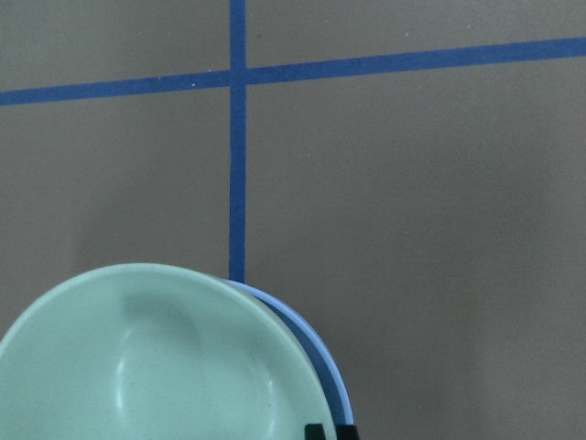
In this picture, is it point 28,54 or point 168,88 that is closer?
point 168,88

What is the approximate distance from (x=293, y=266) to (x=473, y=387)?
0.377 feet

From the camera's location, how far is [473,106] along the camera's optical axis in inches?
8.95

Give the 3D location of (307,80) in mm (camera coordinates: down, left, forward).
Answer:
(-81, -8, 247)

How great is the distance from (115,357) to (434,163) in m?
0.188

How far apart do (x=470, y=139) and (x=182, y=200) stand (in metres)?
0.169

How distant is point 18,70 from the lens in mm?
288

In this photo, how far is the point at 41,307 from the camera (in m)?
0.169

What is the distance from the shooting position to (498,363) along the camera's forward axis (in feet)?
0.722

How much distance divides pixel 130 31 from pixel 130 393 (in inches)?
8.56

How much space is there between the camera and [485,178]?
0.225 m

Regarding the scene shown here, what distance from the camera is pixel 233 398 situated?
191mm

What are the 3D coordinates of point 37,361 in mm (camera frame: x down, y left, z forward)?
(60, 107, 176)

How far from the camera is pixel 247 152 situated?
25.2cm

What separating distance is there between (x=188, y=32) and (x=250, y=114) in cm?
6.8

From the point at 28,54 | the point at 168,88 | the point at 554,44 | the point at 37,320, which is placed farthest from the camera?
the point at 28,54

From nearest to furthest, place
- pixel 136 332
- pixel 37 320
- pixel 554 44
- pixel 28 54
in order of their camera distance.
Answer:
pixel 37 320, pixel 136 332, pixel 554 44, pixel 28 54

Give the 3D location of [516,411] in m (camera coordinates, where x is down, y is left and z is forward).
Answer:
(0.099, -0.115, 0.217)

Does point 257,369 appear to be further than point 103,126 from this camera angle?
No

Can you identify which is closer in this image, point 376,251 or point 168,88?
point 376,251

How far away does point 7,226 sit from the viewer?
11.22 inches

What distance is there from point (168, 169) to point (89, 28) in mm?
112

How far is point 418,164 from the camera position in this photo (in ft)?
0.762
